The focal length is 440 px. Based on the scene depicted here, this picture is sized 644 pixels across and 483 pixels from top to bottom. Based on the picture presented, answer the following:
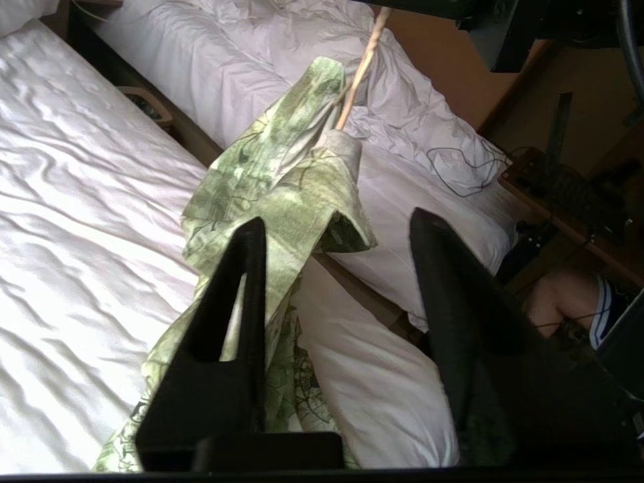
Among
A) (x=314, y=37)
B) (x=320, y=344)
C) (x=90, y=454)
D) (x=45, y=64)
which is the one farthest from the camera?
(x=314, y=37)

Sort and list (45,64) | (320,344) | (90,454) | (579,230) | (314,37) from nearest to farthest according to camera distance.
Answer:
(90,454), (320,344), (45,64), (579,230), (314,37)

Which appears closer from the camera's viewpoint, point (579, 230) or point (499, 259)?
point (579, 230)

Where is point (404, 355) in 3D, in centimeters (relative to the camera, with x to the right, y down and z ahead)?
(13.2, 18.3, 69.5)

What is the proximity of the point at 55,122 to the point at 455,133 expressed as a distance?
47.34 inches

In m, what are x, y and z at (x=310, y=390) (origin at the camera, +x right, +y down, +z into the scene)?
(-0.014, 0.179, 0.514)

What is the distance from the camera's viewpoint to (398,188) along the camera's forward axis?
1.260 metres

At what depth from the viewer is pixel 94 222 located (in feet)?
1.972

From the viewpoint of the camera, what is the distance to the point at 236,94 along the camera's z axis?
52.12 inches

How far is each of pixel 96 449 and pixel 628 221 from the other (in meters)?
1.373

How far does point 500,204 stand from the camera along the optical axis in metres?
1.454

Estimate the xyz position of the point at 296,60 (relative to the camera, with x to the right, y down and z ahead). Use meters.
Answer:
(-0.081, -0.554, 1.315)

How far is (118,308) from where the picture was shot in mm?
521

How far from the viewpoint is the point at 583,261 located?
130.1 centimetres

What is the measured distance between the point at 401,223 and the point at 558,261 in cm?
52.0

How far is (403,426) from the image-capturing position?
0.592m

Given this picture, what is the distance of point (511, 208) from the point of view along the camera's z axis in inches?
58.88

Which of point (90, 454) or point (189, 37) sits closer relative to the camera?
point (90, 454)

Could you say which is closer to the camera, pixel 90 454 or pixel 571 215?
pixel 90 454

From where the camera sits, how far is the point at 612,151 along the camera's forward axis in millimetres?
3878

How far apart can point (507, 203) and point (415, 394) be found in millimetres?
1044

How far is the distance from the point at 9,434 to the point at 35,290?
0.172m

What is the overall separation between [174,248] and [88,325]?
17.9 cm
